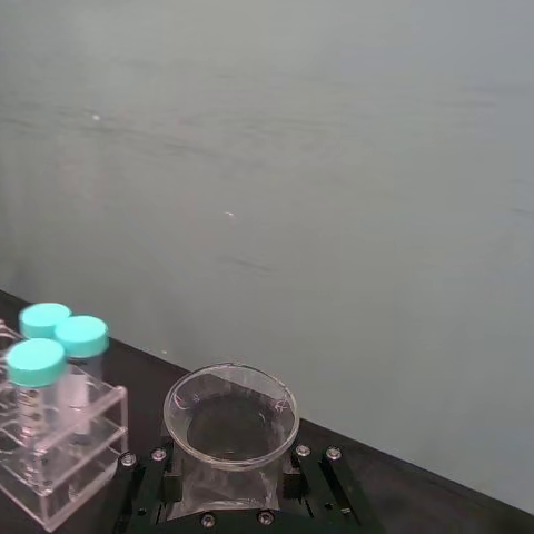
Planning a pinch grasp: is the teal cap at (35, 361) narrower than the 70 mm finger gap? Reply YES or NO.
YES.
